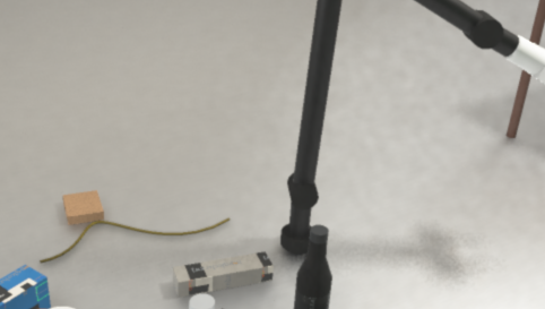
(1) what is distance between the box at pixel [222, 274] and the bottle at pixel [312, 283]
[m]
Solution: 0.24 metres
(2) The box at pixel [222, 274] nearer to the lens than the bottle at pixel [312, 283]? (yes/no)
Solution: no
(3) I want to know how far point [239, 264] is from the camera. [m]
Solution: 1.30 metres
